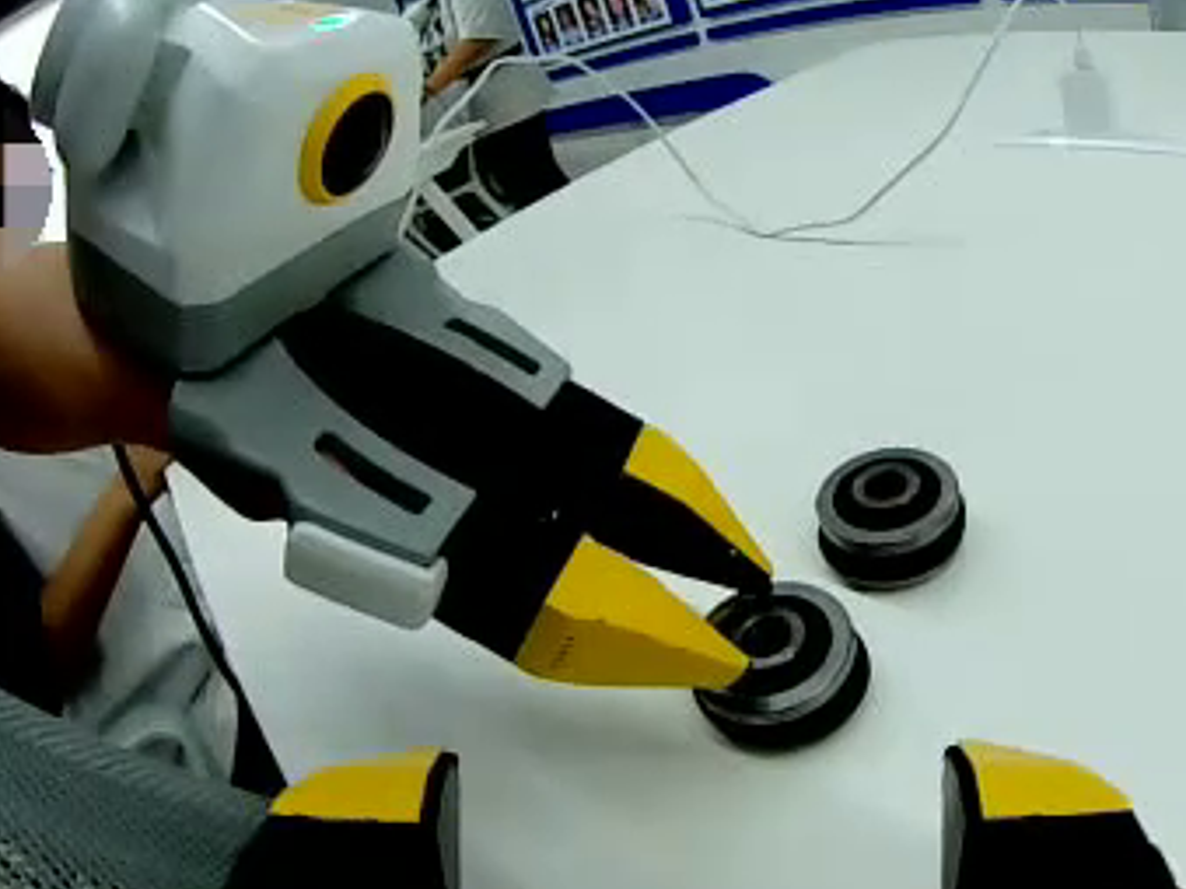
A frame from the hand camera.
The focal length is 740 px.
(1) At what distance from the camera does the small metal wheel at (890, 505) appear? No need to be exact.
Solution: It's 20 centimetres away.
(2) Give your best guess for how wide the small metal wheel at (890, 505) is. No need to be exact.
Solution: Best guess: 4 centimetres.
